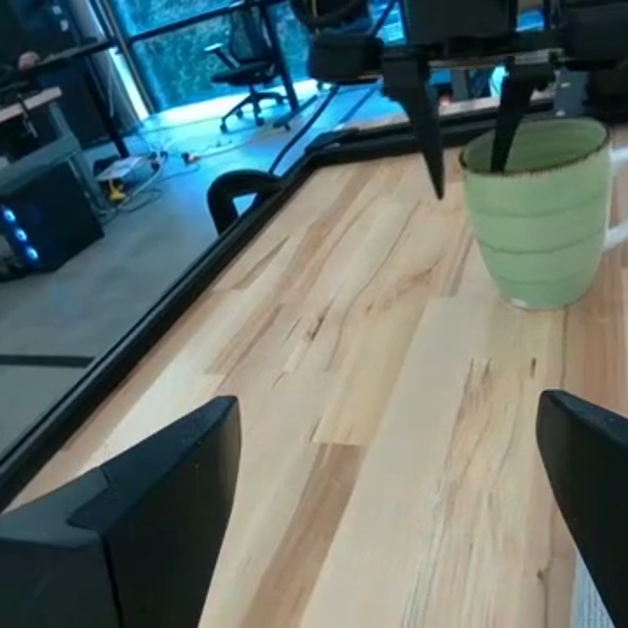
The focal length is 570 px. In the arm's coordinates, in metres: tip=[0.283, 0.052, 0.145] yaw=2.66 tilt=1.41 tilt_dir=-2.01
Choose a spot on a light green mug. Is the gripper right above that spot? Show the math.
Light green mug: pixel (543, 231)
Going straight down, the gripper lands: below the picture
Error right in the picture ≈ 0.096 m
Error up in the picture ≈ 0.224 m
Picture right, in the arm's axes = (cos(yaw), sin(yaw)) = (cos(2.66), sin(2.66)) = (-0.886, 0.463)
Picture up, in the arm's axes = (-sin(yaw), cos(yaw)) = (-0.463, -0.886)
Move = error right · picture right + error up · picture up = 0.096 · (-0.886, 0.463) + 0.224 · (-0.463, -0.886) = (-0.189, -0.154) m
Target = tip + move = (0.283, 0.052) + (-0.189, -0.154) = (0.094, -0.102) m
Distance to move = √((-0.189)² + (-0.154)²) = 0.244 m
Lined up (within 0.02 m)? 0.244 ≥ 0.02, so no
